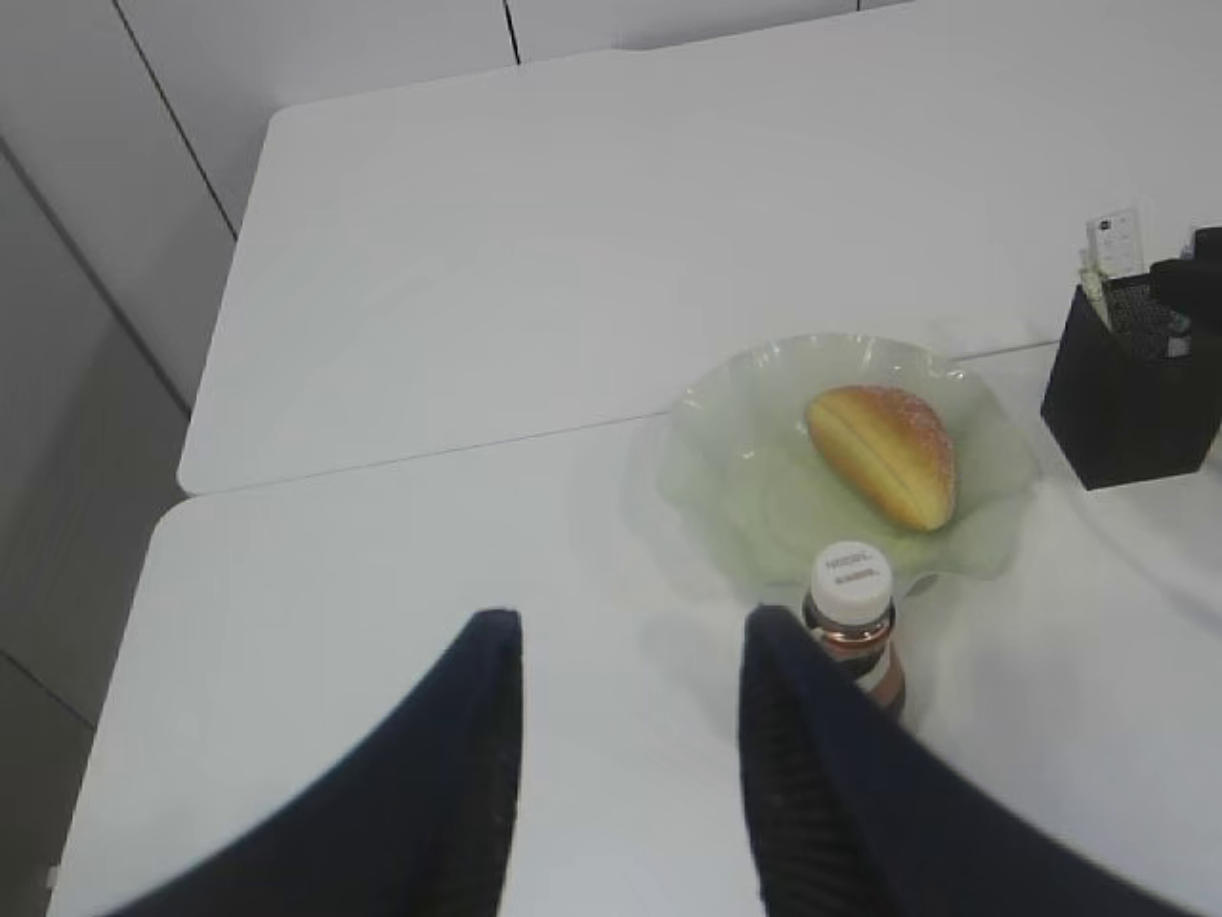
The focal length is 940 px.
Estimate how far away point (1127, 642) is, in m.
0.513
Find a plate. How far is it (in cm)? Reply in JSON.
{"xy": [745, 476], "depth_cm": 62.0}
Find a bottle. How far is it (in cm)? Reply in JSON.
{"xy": [846, 610], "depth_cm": 37.4}
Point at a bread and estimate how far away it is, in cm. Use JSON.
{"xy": [875, 434], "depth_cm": 56.6}
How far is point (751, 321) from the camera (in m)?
0.739
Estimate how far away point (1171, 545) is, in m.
0.550
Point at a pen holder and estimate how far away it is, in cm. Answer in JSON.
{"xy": [1131, 411], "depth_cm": 53.7}
